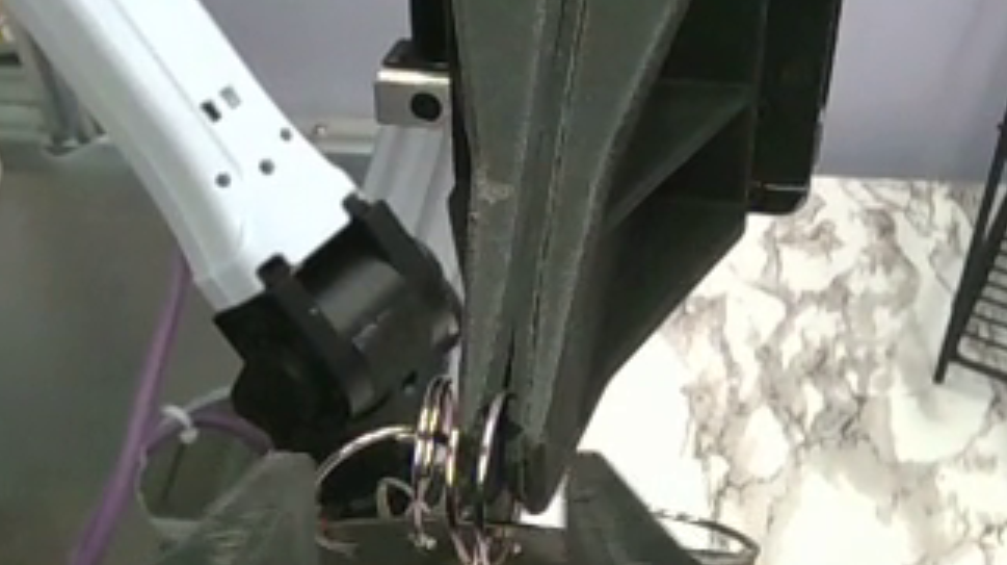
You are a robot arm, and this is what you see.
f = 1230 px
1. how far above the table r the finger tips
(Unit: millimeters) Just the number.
349
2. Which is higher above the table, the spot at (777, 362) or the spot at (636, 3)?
spot at (636, 3)
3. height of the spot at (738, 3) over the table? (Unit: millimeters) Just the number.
373
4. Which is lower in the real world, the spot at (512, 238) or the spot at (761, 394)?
spot at (761, 394)
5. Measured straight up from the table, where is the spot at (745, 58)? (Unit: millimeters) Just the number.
364
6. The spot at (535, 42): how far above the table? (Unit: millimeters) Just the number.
382
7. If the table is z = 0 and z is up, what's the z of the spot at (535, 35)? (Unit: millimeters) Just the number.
383
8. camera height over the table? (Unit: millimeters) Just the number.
468
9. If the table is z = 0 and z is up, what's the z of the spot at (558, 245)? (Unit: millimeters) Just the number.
366
